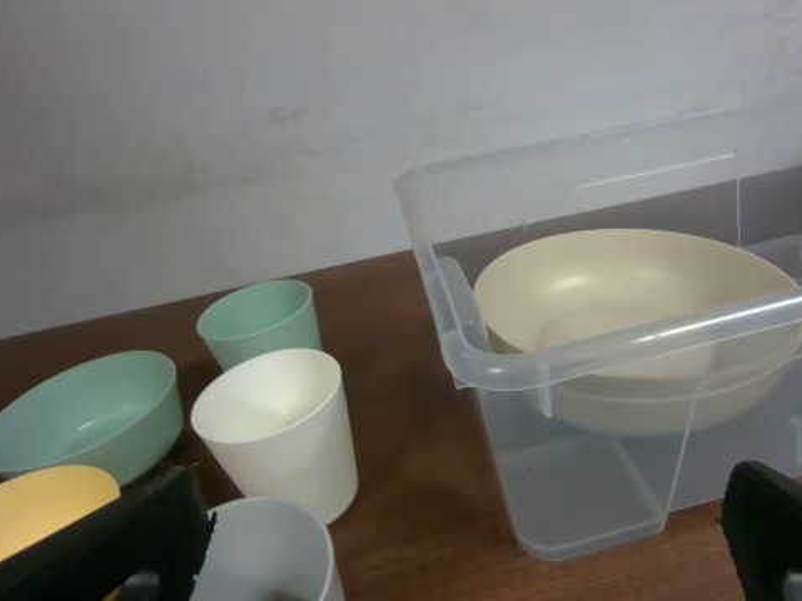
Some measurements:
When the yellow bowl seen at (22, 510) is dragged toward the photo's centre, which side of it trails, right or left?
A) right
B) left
B) left
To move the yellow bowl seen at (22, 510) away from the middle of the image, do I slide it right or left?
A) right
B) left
B) left
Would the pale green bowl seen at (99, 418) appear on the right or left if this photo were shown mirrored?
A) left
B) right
B) right
